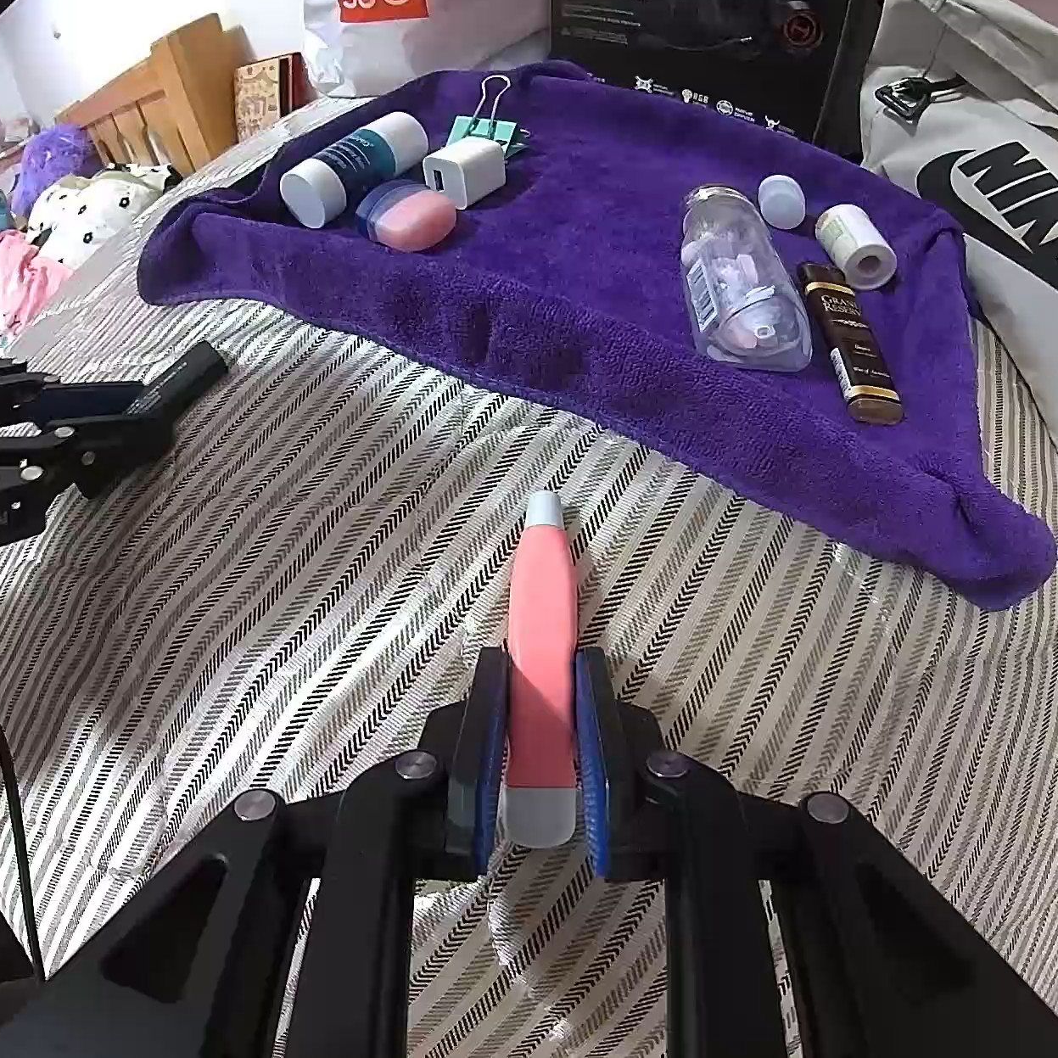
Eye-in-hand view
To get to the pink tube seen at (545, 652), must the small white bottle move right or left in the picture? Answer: left
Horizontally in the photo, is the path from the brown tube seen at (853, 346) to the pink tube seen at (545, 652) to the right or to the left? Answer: left
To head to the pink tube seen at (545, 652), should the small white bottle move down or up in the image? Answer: down
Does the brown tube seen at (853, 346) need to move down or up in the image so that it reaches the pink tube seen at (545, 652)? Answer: down
